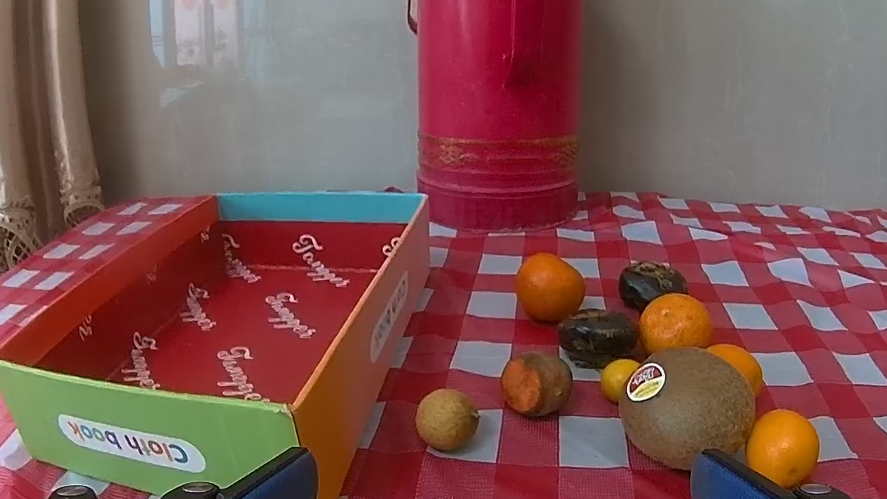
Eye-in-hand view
Prompt: In comparison to the half-orange brown fruit seen at x=535, y=384, how is the tall red thermos placed relative to the camera: closer or farther?
Response: farther

Prompt: With the gripper fingers opening to 70 mm, is the small tan longan narrow enough to fit between them? Answer yes or no.
Response: yes

Prompt: In the picture, would the brown kiwi be moved right or left to get to the half-orange brown fruit seen at x=535, y=384?
Response: left

Prompt: So to get the tall red thermos to the brown kiwi, are we moving it closer to the camera or farther from the camera?
Response: closer

Prompt: Given that the brown kiwi won't move, must the small tan longan go left or right to reach it?
Response: right

Prompt: In screen terms, is the half-orange brown fruit seen at x=535, y=384 up or down from the tall red thermos?
Response: down

Prompt: Across the image, toward the brown kiwi, which way does the tall red thermos need to go? Left or right?
Response: right

